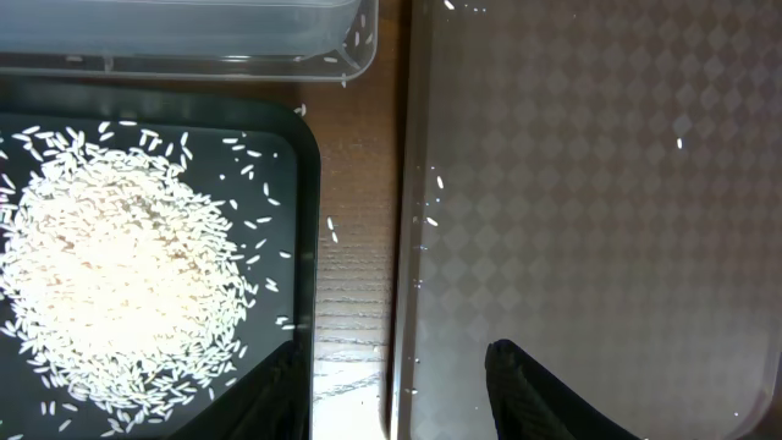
> Before grasping the black tray at <53, 105>, what lateral and vertical alignment move is needed in metres? Digits only. Positive means left and up.
0.149, 0.042
> Is the black tray at <53, 105> still farther away than 0.2 meters along the line the tool tip is pointing?
no
